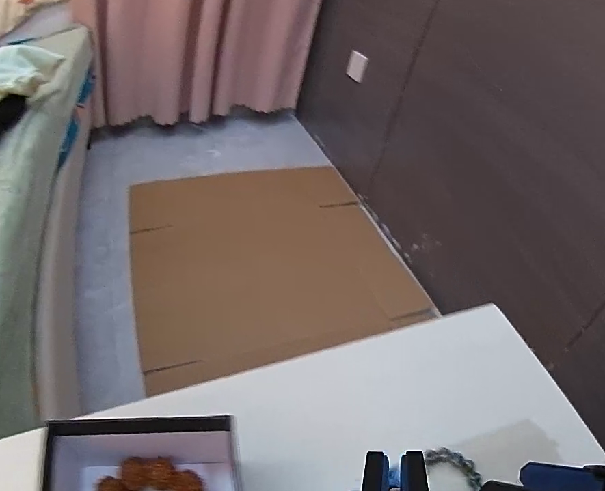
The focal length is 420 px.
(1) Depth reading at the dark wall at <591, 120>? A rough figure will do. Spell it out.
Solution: five hundred sixty millimetres
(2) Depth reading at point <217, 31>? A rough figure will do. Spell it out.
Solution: one thousand three hundred six millimetres
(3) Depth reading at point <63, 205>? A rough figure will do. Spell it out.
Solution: seven hundred forty-eight millimetres
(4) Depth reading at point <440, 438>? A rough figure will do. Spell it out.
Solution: two hundred fifty-two millimetres
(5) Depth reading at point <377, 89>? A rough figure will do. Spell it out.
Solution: one thousand one hundred sixty-one millimetres
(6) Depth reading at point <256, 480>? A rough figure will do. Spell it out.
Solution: two hundred twenty millimetres
